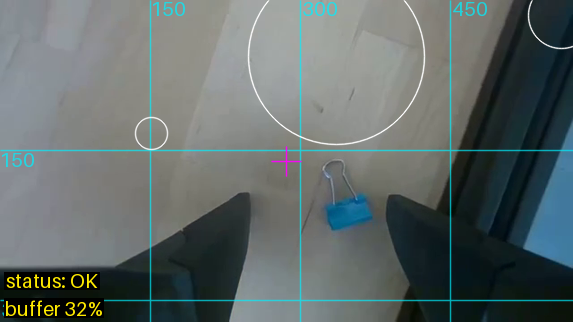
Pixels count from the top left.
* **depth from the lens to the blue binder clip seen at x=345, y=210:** 4.1 inches
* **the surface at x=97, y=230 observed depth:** 4.1 inches
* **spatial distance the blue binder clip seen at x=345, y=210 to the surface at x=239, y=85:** 2.3 inches
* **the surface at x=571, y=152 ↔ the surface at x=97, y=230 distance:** 6.7 inches
